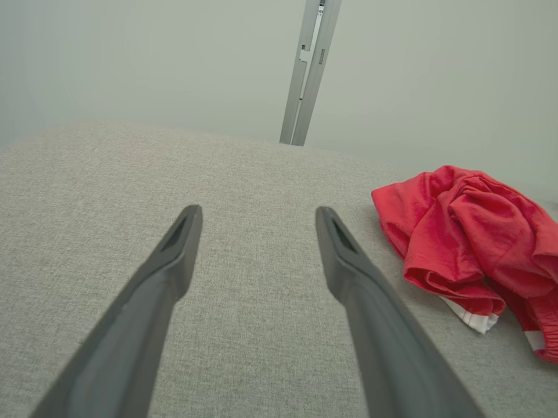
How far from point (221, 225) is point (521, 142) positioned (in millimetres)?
1003

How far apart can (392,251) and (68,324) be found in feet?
0.922

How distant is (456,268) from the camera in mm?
235

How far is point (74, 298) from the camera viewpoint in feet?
0.624

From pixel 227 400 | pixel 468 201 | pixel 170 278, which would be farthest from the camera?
pixel 468 201

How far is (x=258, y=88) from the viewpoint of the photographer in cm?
74.2

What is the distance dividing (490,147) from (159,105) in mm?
975

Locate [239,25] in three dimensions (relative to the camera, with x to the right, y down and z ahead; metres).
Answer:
(-0.094, -0.445, 0.655)

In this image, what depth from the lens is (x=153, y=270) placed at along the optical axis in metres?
0.073

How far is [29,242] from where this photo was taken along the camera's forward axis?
21.6cm

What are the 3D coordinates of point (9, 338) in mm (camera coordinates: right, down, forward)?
(-175, 85, 162)

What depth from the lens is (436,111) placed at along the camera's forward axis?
0.809 meters

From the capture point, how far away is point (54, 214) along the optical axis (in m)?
0.246

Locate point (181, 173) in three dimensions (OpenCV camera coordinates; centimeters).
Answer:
(-12.0, -4.4, 33.6)

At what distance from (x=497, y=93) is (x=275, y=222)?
2.757ft

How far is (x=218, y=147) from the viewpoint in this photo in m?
0.425

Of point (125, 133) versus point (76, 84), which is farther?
point (76, 84)

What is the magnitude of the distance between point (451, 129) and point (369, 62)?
1.053 ft

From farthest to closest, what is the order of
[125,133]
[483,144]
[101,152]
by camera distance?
[483,144] → [125,133] → [101,152]

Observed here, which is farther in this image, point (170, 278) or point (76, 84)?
point (76, 84)

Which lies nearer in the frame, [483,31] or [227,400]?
[227,400]

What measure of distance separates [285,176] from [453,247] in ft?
0.659

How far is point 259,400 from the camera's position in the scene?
0.174 m
